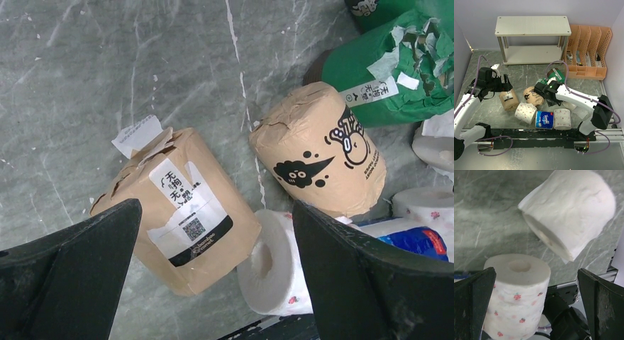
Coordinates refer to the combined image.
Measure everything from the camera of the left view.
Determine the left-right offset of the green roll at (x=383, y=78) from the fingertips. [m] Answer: right: 0.143 m
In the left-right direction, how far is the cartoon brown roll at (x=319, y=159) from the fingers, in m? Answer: right: 0.087 m
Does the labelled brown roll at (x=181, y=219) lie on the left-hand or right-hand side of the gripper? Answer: left
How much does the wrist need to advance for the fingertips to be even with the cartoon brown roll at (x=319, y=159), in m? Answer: around 0.100 m
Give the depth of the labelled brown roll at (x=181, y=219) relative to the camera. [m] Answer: around 0.216 m
